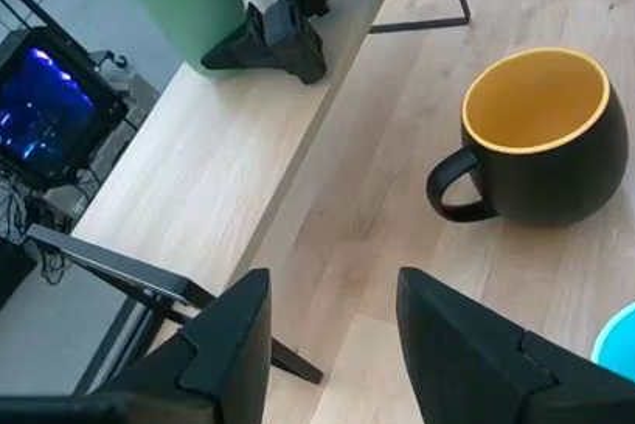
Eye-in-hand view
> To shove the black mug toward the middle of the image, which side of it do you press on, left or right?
right
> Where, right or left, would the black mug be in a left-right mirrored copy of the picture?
left
